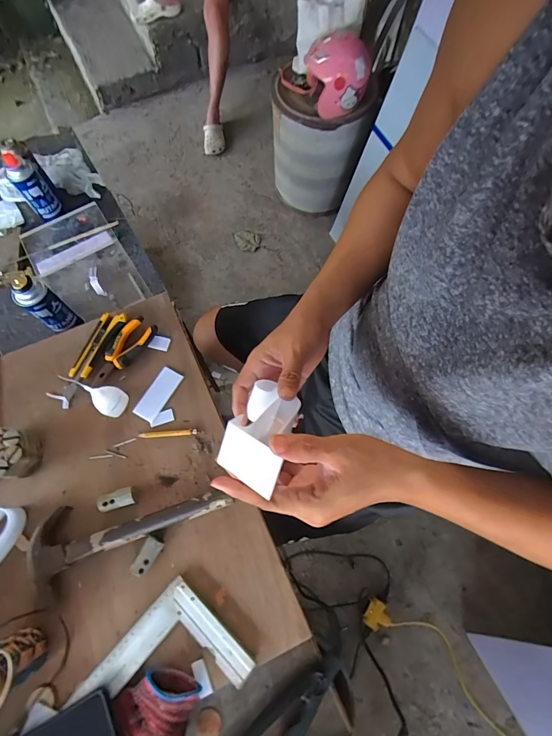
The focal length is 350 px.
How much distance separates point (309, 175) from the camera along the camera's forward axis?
4.856 ft

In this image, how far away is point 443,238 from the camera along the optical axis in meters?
0.30

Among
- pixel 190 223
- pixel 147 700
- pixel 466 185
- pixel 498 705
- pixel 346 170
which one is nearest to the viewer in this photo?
pixel 466 185

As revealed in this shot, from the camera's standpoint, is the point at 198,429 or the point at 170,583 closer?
the point at 170,583

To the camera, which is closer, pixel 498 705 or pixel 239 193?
pixel 498 705

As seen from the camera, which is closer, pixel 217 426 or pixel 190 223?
pixel 217 426

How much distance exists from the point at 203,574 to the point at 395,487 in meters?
0.35

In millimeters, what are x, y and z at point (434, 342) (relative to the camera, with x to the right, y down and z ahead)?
(154, -25, 342)

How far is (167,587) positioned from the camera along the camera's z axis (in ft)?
1.61

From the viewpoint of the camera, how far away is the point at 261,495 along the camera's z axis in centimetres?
28.9

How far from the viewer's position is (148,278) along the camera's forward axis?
2.934 ft

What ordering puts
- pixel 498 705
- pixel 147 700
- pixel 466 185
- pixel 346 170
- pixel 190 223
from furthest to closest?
1. pixel 190 223
2. pixel 346 170
3. pixel 498 705
4. pixel 147 700
5. pixel 466 185

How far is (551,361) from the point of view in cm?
23.4

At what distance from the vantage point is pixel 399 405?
0.41 metres

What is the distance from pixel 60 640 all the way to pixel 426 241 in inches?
26.34

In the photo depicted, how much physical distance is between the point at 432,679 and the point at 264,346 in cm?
124.4

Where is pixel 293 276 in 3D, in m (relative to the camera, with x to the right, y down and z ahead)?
(0.076, -0.410, 1.581)

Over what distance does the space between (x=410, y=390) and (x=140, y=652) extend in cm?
48.3

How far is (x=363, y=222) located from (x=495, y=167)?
0.22 metres

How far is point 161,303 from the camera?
652 mm

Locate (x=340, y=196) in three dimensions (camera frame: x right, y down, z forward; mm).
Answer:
(289, -770, 1590)

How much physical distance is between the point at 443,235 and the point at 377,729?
54.31 inches

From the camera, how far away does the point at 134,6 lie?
1.79 meters
